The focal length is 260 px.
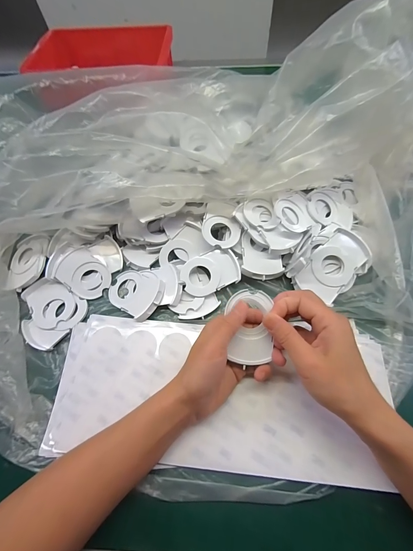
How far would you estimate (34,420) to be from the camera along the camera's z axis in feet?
0.963

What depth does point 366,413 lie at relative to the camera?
205 millimetres

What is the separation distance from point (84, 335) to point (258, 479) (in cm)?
25.2

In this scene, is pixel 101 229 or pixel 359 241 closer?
pixel 359 241

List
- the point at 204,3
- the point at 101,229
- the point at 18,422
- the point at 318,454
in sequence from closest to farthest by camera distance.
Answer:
the point at 318,454, the point at 18,422, the point at 101,229, the point at 204,3

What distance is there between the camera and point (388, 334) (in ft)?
1.006

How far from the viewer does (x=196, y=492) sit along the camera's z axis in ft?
0.832

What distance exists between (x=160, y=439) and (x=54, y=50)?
78.9cm

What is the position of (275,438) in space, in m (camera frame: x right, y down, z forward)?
(0.071, 0.166, 0.263)

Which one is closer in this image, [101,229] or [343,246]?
[343,246]

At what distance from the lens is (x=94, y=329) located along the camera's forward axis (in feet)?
1.083

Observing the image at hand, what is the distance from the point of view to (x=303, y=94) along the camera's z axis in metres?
0.334

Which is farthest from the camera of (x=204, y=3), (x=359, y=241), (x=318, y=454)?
(x=204, y=3)

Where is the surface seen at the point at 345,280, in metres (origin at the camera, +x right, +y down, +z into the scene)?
(0.180, 0.006, 0.329)

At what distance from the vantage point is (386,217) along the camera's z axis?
319 millimetres

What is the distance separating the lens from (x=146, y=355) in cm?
31.1

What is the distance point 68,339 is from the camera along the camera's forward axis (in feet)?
1.093

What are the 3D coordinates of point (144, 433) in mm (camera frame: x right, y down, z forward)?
(-56, 143, 235)

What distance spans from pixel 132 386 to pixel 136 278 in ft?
0.456

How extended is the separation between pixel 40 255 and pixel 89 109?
211 mm

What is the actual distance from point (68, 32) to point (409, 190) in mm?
768

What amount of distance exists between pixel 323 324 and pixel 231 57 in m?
1.045

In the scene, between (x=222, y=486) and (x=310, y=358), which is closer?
(x=310, y=358)
